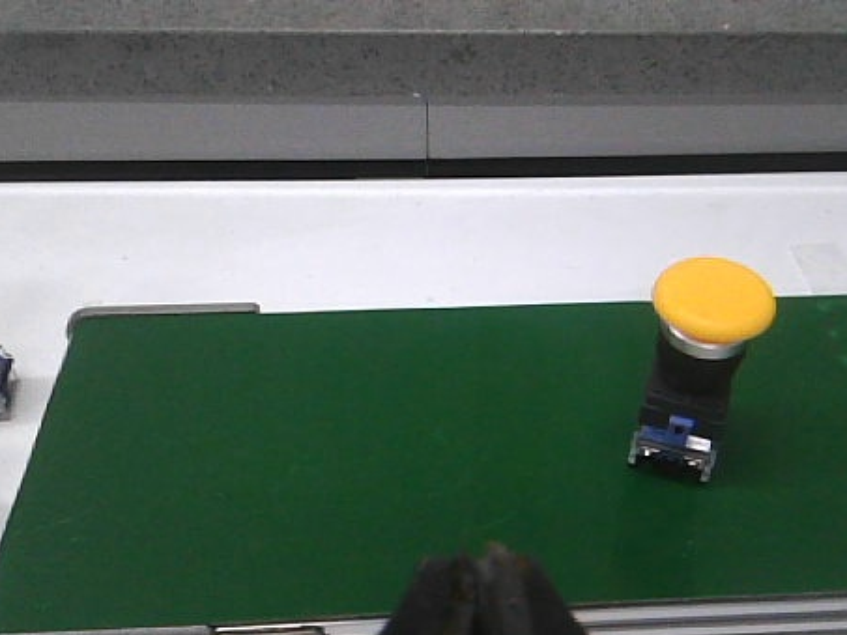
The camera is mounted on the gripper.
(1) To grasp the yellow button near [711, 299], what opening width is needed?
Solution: 3.9 centimetres
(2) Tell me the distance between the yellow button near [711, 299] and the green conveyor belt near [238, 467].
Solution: 17.7 centimetres
